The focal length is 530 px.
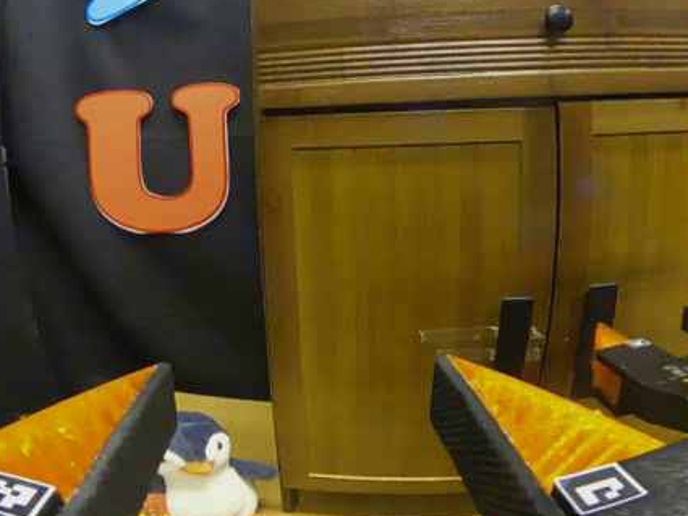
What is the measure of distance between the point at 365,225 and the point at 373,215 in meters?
0.01

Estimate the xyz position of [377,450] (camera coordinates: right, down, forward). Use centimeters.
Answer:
(3.9, 24.8, 54.5)

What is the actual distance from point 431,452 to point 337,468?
0.11 metres

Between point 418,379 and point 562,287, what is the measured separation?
16.9 centimetres

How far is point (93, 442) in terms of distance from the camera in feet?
0.34

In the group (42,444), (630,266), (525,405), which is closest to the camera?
(42,444)

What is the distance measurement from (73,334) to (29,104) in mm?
510

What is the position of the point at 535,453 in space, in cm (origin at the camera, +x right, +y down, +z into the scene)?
(4.1, 5.1, 10.3)

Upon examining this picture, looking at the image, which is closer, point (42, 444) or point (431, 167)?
point (42, 444)

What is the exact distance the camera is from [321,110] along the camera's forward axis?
42.1cm

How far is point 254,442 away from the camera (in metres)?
0.80

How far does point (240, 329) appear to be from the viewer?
0.94 m

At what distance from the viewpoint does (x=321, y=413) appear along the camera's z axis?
0.53m

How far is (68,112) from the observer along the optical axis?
0.79 meters

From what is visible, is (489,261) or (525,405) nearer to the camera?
(525,405)

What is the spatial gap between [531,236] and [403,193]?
0.406ft

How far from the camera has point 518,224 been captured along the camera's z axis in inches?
17.25

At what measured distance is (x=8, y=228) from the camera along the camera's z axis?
756 mm

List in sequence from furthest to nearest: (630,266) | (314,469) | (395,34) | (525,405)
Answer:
(314,469), (630,266), (395,34), (525,405)

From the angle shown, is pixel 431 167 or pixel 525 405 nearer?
pixel 525 405

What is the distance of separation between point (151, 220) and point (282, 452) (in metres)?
0.52

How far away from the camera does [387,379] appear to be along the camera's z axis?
504 millimetres

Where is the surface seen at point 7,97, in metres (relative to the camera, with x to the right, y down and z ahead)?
(-0.608, -0.293, 0.745)
